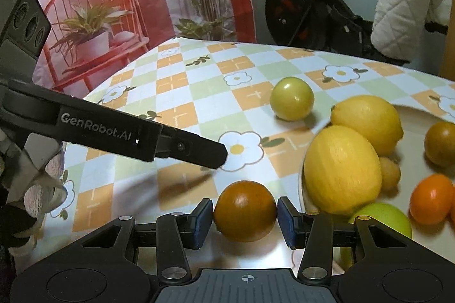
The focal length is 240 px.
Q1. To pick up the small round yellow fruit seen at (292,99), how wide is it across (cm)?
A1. Around 5 cm, I'd say.

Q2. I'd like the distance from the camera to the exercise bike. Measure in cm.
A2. Its depth is about 100 cm.

